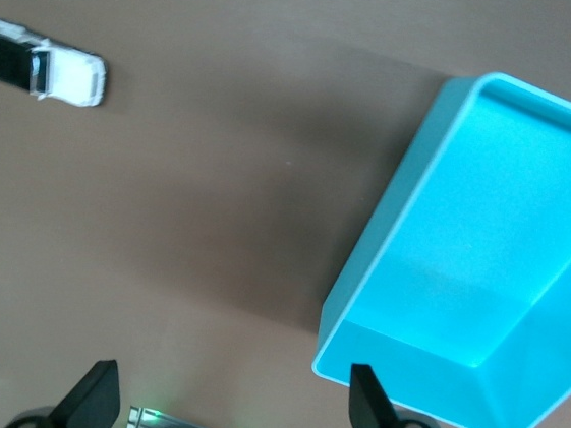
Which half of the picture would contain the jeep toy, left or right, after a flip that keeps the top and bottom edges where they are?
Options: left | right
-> right
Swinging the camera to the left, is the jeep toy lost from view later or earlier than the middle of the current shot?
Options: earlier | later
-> later
